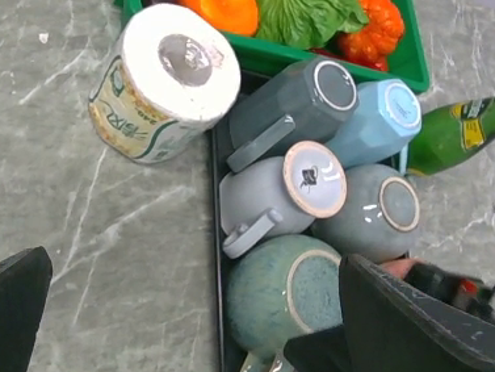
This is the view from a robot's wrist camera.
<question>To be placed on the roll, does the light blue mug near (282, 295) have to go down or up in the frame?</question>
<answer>Up</answer>
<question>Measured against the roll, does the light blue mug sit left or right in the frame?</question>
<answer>Right</answer>
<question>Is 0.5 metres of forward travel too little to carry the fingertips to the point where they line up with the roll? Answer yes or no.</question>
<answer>No</answer>
